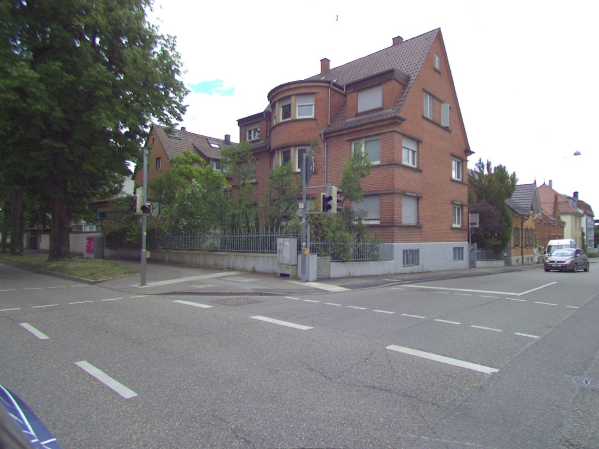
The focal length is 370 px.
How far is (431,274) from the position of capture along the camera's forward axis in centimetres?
1917

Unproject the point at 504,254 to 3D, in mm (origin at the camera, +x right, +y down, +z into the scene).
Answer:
(16817, 2409, 29974)

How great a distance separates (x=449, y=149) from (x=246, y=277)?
587 inches

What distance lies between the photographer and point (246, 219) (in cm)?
1698

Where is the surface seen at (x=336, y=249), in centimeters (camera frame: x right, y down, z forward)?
(142, 94, 1420)

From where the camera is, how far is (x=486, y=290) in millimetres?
12298

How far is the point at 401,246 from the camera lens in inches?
695

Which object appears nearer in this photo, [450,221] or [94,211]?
[450,221]

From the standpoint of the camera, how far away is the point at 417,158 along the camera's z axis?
19.3 meters

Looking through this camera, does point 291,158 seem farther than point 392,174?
Yes

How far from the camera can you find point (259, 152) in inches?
943

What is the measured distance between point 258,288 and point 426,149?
13075mm

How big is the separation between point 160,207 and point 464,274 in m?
18.4

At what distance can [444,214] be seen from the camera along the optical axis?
2142 centimetres

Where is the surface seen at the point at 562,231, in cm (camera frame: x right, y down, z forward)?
(3605, 91, 4977)

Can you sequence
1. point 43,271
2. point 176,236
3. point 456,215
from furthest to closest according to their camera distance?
point 456,215
point 176,236
point 43,271

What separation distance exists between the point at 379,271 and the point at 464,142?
1287 centimetres

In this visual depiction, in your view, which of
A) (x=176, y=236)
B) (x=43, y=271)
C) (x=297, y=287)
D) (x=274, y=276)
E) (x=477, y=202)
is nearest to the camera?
(x=297, y=287)

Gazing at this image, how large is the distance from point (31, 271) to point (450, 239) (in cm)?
2249

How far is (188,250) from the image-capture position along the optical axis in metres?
20.2

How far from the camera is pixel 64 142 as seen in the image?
17.6 meters

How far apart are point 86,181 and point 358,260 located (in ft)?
53.7

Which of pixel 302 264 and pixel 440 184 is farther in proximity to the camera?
pixel 440 184
